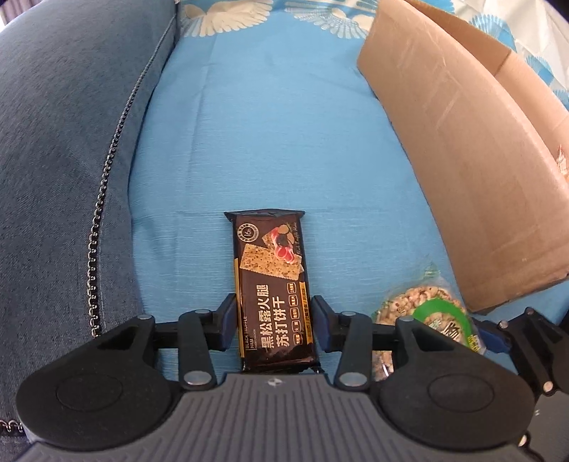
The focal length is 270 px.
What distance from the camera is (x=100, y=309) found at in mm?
117

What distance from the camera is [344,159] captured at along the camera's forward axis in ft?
0.736

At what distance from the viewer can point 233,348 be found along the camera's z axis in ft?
0.496

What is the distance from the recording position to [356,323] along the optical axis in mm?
94

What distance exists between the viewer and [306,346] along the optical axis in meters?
0.132

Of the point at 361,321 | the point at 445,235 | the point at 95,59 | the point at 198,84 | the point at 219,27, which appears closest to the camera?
the point at 361,321

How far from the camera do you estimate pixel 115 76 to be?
159 millimetres

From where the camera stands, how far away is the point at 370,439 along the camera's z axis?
1.51 inches

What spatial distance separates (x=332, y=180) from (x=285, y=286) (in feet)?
0.352

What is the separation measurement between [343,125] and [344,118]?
0.041 feet

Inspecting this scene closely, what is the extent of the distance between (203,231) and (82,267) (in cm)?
9.1

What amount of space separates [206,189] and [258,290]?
98 millimetres

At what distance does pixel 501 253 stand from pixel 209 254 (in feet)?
0.691

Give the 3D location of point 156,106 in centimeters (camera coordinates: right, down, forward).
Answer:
(-13.3, -14.5, 24.6)

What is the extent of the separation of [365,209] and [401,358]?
0.490 feet

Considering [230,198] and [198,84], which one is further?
[198,84]

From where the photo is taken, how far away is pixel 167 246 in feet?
0.592

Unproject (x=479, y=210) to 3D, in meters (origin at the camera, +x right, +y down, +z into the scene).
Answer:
(0.153, -0.021, 0.157)

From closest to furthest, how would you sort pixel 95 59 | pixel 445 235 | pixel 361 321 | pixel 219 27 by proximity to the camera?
pixel 361 321, pixel 95 59, pixel 445 235, pixel 219 27

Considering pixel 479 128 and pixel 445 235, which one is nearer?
pixel 479 128

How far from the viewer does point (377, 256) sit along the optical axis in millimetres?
189

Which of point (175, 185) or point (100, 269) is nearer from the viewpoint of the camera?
point (100, 269)

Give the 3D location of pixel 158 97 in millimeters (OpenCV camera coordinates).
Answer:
(-136, -161, 252)
